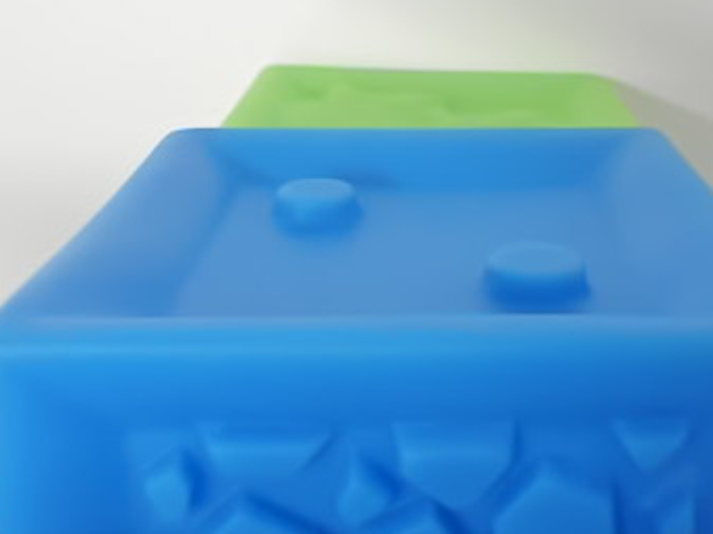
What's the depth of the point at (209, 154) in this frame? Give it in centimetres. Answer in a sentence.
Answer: Relative to the camera, the point at (209, 154) sits at a depth of 10.7 centimetres.
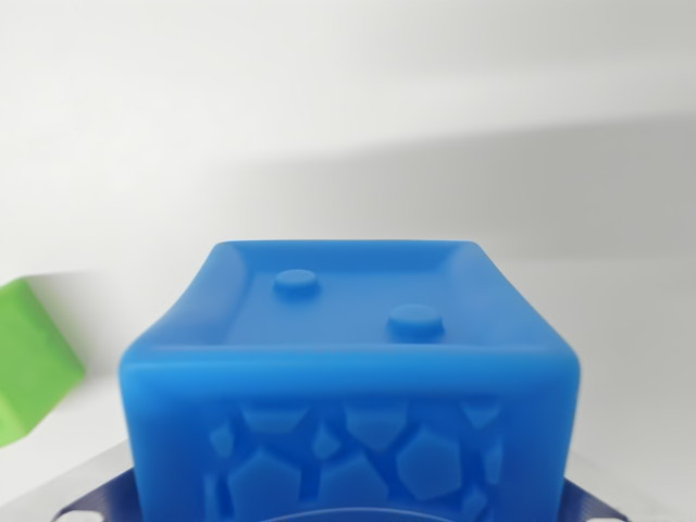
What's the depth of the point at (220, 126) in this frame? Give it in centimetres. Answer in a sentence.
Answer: Relative to the camera, the point at (220, 126) sits at a depth of 23.0 centimetres.
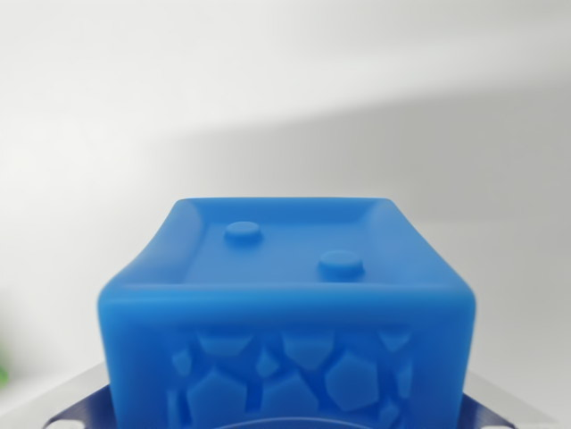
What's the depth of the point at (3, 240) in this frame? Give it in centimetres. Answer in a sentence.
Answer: Relative to the camera, the point at (3, 240) sits at a depth of 21.9 centimetres.
